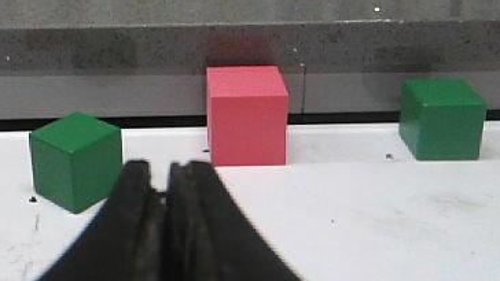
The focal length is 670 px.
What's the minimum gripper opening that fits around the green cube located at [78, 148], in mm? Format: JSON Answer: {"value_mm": 65}
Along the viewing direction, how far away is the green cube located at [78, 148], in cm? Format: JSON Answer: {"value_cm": 46.2}
